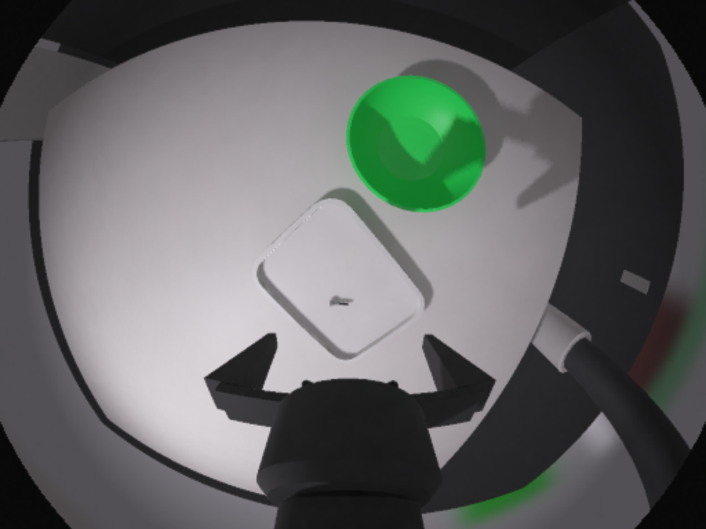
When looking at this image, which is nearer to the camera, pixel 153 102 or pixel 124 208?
pixel 153 102

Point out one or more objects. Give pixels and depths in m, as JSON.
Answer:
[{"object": "tray", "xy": [338, 274], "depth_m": 0.254}, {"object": "bowl", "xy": [415, 143], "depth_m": 0.213}]

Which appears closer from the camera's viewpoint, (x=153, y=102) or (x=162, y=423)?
(x=153, y=102)

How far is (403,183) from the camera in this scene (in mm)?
221

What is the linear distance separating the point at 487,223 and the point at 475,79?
0.564 ft

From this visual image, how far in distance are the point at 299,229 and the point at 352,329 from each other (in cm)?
12.9

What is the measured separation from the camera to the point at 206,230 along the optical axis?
243 millimetres

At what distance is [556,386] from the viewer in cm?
145.6

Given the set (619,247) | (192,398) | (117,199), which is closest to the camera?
(117,199)

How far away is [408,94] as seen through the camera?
18.3cm

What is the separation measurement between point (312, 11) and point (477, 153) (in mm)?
495

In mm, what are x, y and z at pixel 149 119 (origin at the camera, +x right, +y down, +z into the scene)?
(-273, -195, 197)

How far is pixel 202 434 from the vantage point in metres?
0.37

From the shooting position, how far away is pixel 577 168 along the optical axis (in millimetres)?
212

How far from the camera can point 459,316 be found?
0.892 feet

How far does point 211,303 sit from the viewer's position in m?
0.27

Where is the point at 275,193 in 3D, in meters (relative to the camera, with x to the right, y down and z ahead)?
(-0.081, -0.073, 0.232)

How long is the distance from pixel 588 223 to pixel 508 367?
5.162ft
